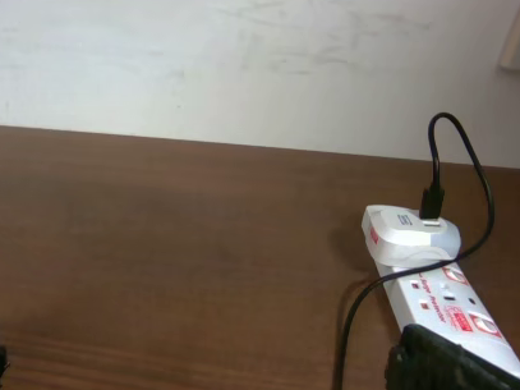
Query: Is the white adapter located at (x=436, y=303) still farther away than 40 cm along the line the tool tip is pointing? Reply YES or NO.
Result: NO
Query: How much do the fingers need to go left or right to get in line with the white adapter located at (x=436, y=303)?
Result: right: 177 mm
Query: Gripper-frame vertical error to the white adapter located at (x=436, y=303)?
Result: down: 137 mm
